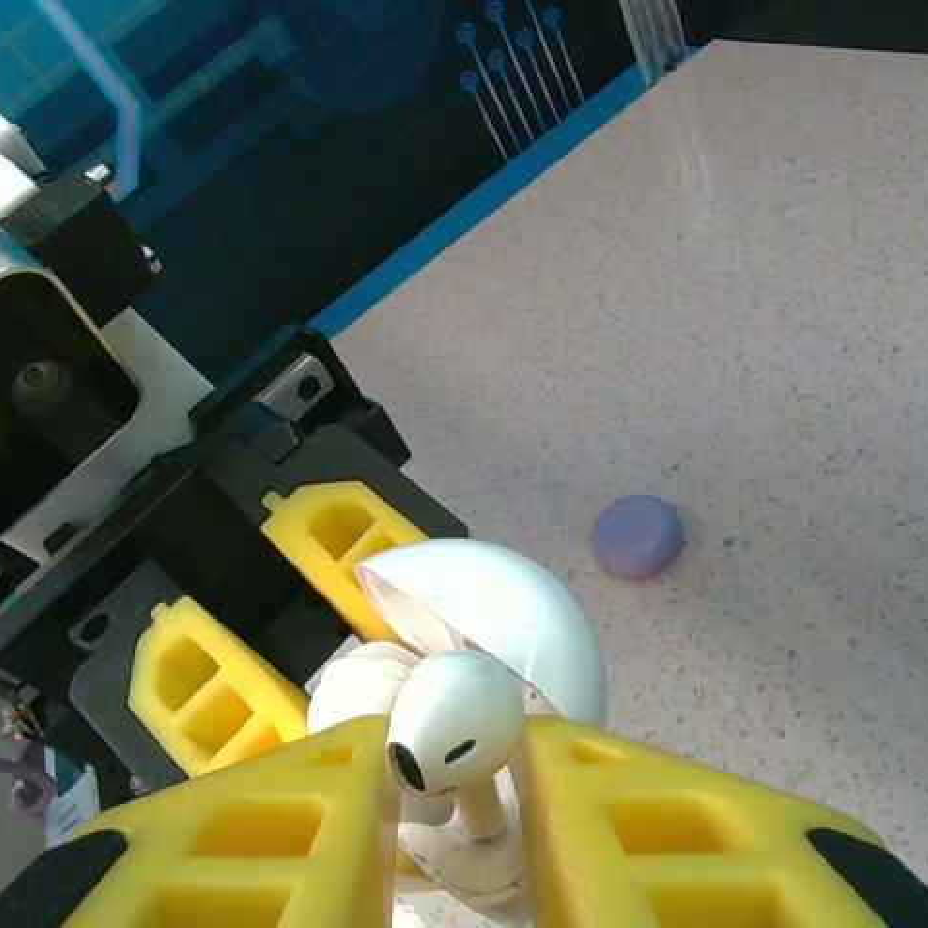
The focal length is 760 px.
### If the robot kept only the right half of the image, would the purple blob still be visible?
Yes.

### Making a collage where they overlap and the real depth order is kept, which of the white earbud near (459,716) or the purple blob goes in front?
The white earbud.

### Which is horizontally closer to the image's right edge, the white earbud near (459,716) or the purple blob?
The purple blob.

